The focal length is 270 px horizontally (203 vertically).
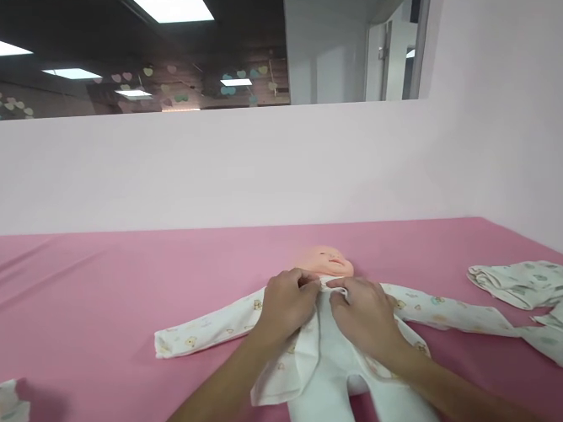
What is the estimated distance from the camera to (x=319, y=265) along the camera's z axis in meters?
0.457

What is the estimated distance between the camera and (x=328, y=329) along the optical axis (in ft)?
1.093

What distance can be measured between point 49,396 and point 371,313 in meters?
0.436

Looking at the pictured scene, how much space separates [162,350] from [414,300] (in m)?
0.378

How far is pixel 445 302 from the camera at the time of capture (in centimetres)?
41.6

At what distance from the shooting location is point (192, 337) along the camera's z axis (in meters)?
0.393

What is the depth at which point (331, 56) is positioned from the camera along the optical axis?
182.0cm

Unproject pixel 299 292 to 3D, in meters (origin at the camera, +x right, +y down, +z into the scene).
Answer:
(0.023, 0.140, 0.348)

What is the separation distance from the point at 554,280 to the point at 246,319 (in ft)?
1.809

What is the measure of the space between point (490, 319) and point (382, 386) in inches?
10.27

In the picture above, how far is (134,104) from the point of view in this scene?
2.165 meters

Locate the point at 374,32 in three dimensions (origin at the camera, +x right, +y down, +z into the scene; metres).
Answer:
(0.581, -1.480, 1.675)

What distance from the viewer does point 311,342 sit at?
30.5cm

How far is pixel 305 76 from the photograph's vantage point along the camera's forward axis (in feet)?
6.297

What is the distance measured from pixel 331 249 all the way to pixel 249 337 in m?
0.276

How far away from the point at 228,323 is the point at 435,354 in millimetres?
297

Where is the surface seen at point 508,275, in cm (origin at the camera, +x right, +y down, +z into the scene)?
(43.2, 16.4, 50.8)

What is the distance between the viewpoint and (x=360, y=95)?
193.6 cm
